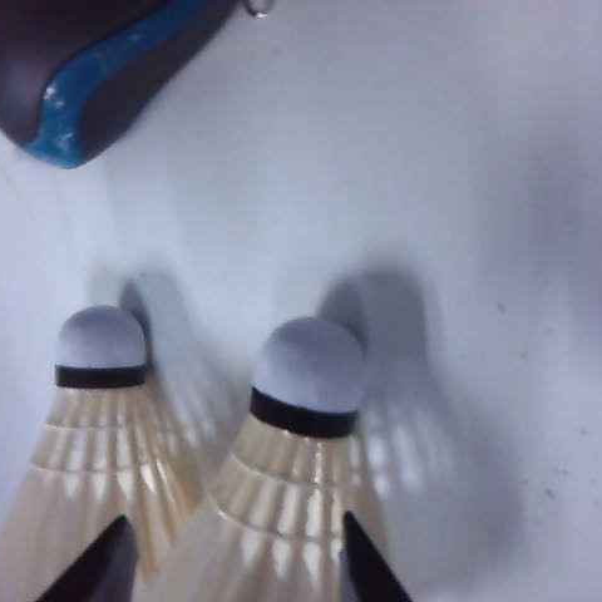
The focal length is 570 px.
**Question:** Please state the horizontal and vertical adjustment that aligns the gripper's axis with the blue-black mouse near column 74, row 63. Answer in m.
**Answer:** Left by 0.044 meters, up by 0.059 meters

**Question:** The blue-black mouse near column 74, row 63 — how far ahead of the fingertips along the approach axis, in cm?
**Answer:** Roughly 8.0 centimeters

